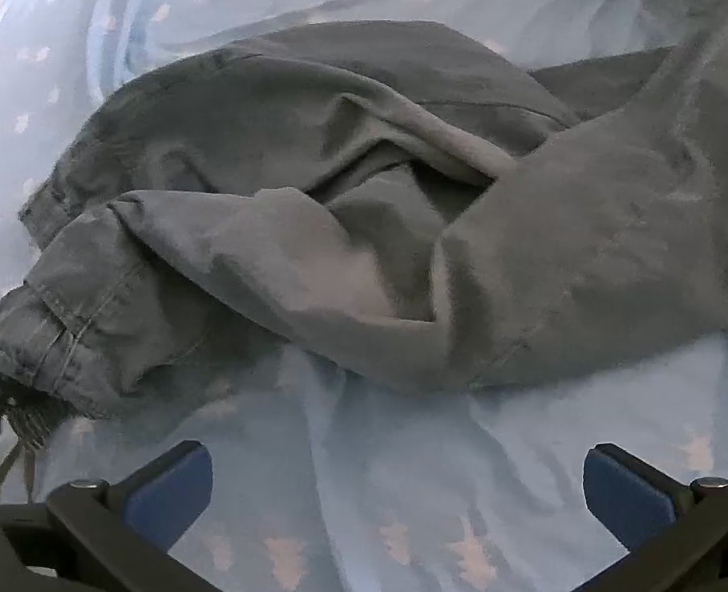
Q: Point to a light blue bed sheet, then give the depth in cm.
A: (390, 500), 31.4 centimeters
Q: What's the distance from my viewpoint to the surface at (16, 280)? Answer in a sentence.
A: The distance between the lens and the surface at (16, 280) is 47.5 centimeters.
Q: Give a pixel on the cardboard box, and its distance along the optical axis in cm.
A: I can't see the cardboard box here.
